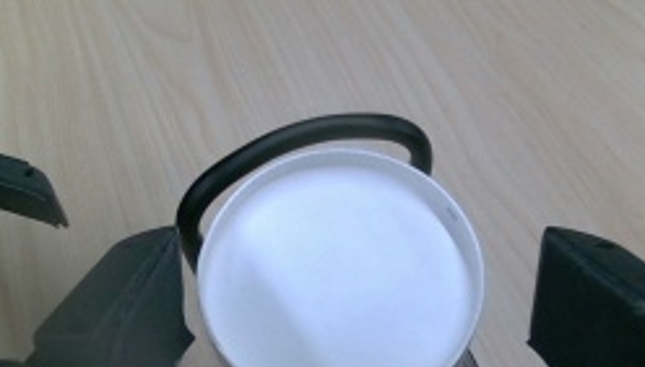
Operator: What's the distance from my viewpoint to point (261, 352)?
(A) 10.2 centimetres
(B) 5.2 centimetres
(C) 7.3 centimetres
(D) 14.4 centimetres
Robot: (A)
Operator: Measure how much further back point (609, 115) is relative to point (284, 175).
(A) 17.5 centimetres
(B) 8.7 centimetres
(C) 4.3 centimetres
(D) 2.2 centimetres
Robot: (A)
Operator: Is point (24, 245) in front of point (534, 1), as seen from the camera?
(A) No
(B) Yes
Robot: (B)
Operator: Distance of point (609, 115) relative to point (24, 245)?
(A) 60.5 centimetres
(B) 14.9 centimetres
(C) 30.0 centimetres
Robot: (C)
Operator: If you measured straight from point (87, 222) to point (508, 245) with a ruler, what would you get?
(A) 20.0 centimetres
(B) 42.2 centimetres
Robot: (A)
